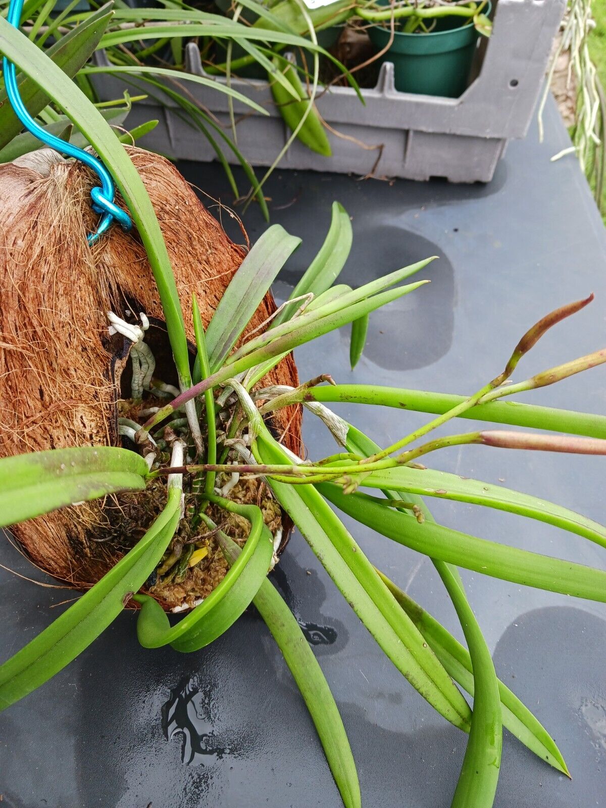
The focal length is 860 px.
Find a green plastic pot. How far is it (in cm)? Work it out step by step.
Position in the image: (431, 56)
Edges: (381, 58), (472, 56)
Size in the image = sqrt((472 - 381)**2 + (58 - 56)**2) = 91 px
Physical size ~ 8.0 cm
Distance = focal length * physical size / size in the image = 860 * 8.0 / 91 = 75.6 cm
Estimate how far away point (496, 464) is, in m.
0.616
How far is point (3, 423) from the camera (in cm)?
42.4
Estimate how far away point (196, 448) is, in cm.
48.1
